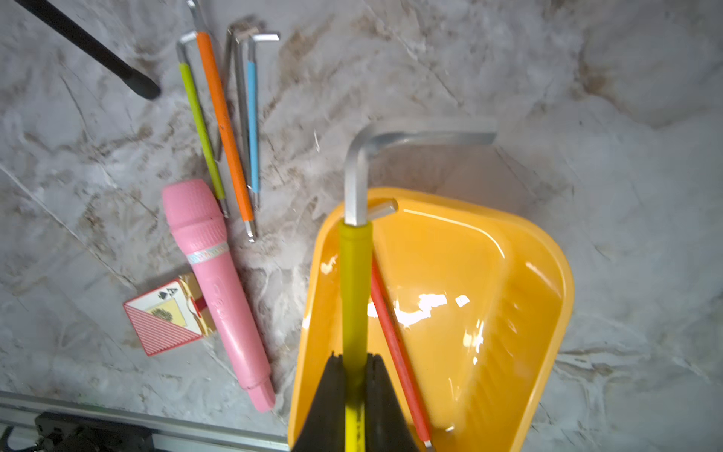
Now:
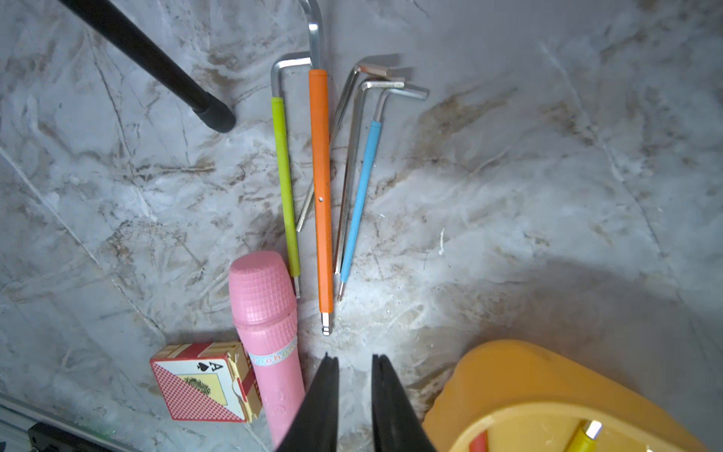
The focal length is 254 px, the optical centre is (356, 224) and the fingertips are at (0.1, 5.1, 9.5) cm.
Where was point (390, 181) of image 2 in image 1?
[271, 104]
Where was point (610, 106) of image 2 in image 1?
[393, 10]
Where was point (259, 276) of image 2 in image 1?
[180, 187]
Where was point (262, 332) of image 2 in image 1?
[189, 231]
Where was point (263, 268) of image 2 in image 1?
[184, 181]
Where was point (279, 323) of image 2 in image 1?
[202, 223]
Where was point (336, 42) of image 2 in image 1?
[213, 17]
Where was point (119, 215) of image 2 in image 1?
[89, 191]
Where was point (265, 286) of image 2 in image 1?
[187, 194]
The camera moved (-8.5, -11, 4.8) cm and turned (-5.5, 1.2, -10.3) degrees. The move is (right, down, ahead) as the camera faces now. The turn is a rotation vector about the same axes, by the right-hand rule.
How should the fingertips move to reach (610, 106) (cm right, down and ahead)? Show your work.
In image 1: (393, 10)
Lens distortion: small
Corrected for the turn = (393, 10) rotated by (5.5, -1.2, 10.3) degrees = (434, -23)
Parallax in x = 434 - 610 = -176 px
Pixels from centre = 434 - 356 = 78 px
Depth = (focal length * move right - pixels from centre * move ahead) / parallax = (254 * (-8.5) - 78 * 4.8) / (-176) = (-2159 - 374.4) / (-176) = -2533.4 / (-176) = 14.4 cm
Right of the camera: about 14.5 cm
Down from the camera: about -6.3 cm
From the fingertips = (right, down, depth) - fingertips = (14.5, -6.3, 14.4) - (0.1, 5.1, 9.5) = (14.4, -11.4, 4.9) cm
If I closed now, would that point be between the fingertips? no
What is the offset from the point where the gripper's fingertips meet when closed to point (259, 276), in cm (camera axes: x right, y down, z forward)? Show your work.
In image 1: (180, 187)
Lens distortion: small
Corrected for the turn = (180, 187) rotated by (5.5, -1.2, 10.3) degrees = (180, 128)
Parallax in y = 128 - 276 = -148 px
Pixels from centre = 128 - 224 = -96 px
Depth = (focal length * move down - pixels from centre * move ahead) / parallax = (254 * (-11) - (-96) * 4.8) / (-148) = (-2794 - (-460.8)) / (-148) = -2333.2 / (-148) = 15.8 cm
Right of the camera: about -6.0 cm
Down from the camera: about 3.0 cm
From the fingertips = (right, down, depth) - fingertips = (-6.0, 3.0, 15.8) - (0.1, 5.1, 9.5) = (-6.1, -2.1, 6.3) cm
If I closed now, would that point be between the fingertips? no
